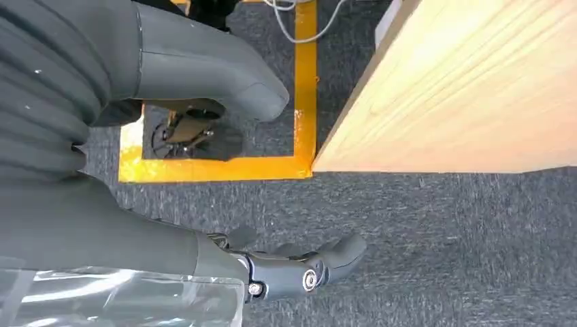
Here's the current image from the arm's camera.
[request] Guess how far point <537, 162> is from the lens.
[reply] 65.8 centimetres.
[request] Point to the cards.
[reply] Not in the image.
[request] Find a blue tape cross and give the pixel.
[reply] Not visible.
